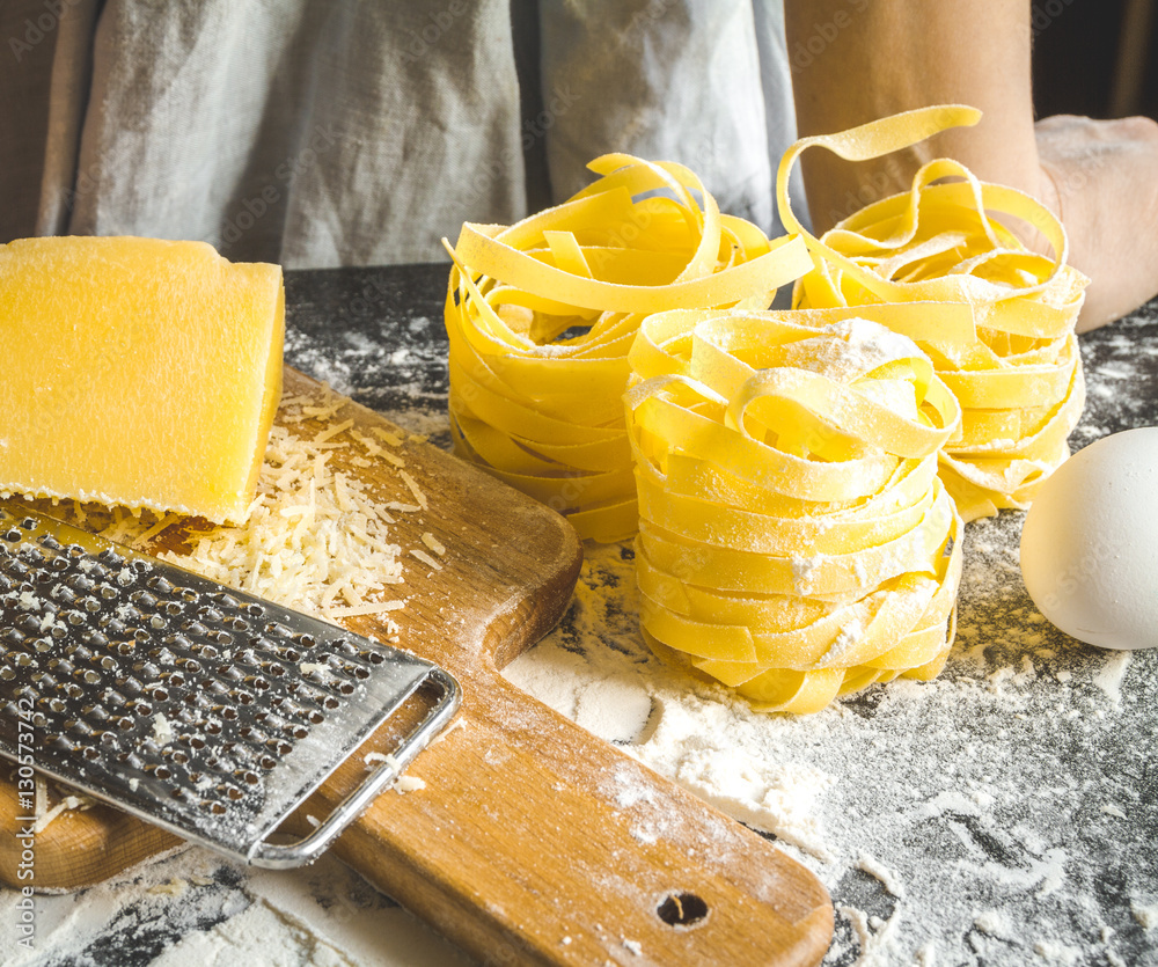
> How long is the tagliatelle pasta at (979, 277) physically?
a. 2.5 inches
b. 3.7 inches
b.
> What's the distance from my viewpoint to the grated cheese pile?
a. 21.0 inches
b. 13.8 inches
b.
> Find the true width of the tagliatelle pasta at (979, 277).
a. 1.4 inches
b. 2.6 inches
b.
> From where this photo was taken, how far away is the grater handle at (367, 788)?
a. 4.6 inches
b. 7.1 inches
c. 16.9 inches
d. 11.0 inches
d.
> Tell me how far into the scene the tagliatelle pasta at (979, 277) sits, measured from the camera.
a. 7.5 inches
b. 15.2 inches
b.
